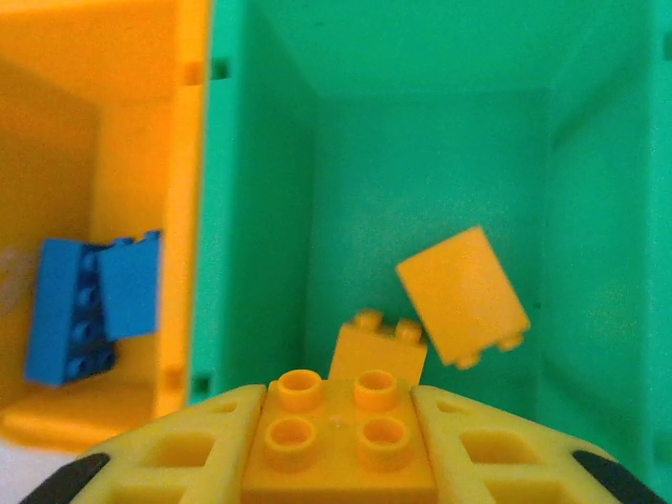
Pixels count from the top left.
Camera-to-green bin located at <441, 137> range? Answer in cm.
approx. 17 cm
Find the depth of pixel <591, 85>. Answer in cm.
approx. 12 cm
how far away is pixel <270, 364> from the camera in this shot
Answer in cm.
approx. 15 cm
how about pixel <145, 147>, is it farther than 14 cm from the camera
yes
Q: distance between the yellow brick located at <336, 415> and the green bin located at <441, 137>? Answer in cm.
approx. 13 cm
